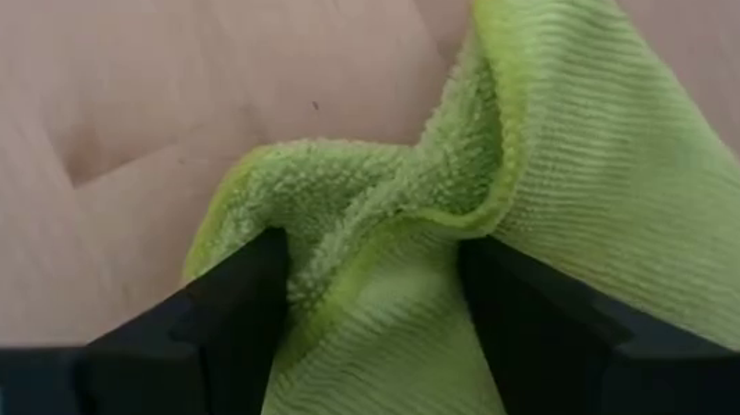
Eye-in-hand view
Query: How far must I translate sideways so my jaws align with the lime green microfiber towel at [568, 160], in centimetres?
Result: It comes to 3.7 centimetres to the right.
